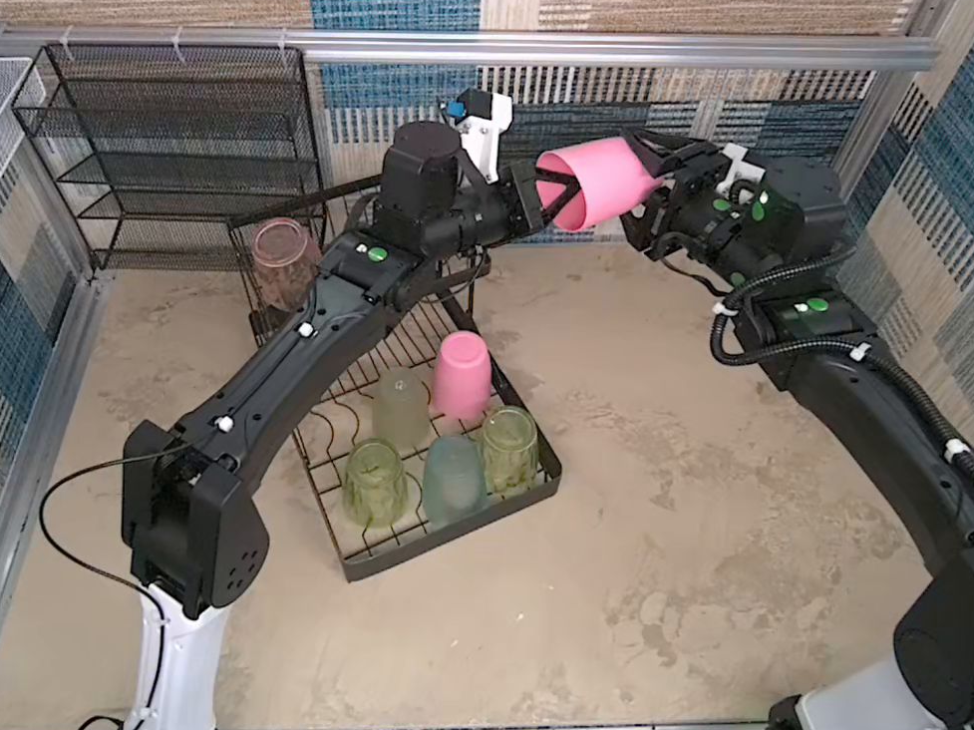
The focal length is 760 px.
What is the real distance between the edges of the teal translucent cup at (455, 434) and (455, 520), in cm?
11.3
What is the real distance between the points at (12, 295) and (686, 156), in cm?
90.7
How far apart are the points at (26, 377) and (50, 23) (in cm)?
48.7
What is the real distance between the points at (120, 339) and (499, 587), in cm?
66.3
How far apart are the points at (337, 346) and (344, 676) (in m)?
0.446
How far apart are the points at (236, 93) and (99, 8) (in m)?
0.193
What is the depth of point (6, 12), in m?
0.941
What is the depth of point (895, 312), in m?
1.064
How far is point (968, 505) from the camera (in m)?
0.463
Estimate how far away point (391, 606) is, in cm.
87.3
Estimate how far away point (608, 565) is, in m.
0.904
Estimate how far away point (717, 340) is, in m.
0.631
